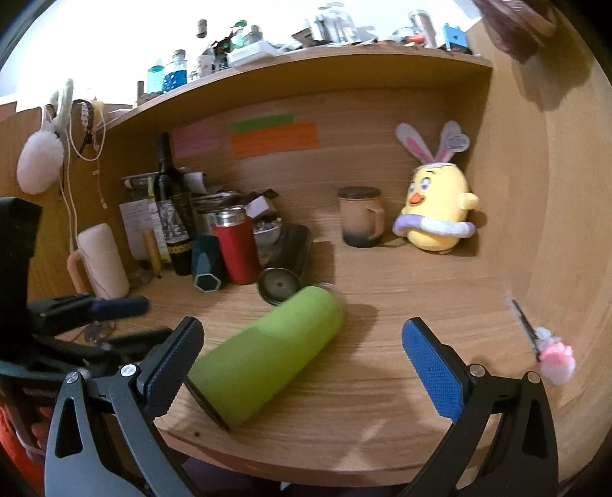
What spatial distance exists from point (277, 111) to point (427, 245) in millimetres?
433

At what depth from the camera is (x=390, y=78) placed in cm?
34.0

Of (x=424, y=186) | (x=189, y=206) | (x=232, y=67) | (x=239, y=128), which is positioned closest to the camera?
(x=232, y=67)

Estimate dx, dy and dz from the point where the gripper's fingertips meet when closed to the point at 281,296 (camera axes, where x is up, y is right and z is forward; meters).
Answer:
(-0.023, -0.029, 0.175)

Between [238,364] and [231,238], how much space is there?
247mm

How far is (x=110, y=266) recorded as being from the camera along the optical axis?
346 millimetres

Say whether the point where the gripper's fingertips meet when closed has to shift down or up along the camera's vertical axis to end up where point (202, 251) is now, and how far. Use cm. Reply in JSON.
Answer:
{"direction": "up", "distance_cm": 3.6}

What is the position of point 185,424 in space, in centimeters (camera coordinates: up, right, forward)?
(-15.7, -10.7, 15.1)

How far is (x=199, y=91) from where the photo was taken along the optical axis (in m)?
0.306

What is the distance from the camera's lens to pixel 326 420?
6.18 inches

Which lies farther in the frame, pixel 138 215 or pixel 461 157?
pixel 138 215

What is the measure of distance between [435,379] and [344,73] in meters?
0.436

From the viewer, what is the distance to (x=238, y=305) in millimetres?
336

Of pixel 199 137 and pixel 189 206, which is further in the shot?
pixel 199 137

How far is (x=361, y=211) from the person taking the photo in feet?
1.481

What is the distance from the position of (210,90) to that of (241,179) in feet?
0.859

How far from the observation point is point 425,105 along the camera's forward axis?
1.347 ft

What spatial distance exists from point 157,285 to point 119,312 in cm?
34.4

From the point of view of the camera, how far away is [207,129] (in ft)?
1.683

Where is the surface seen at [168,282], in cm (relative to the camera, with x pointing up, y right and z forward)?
(-6.5, -28.3, 43.4)

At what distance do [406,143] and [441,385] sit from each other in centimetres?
51.2

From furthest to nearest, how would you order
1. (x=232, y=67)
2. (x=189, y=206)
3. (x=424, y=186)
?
(x=189, y=206), (x=424, y=186), (x=232, y=67)

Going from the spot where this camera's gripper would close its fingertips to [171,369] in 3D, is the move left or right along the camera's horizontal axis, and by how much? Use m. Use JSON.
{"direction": "left", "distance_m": 0.053}

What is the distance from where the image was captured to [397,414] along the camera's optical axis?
0.150 m

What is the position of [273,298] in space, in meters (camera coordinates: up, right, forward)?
(-0.062, -0.039, 0.307)

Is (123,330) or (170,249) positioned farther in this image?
(170,249)

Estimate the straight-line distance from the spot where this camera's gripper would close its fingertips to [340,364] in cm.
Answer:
12.1
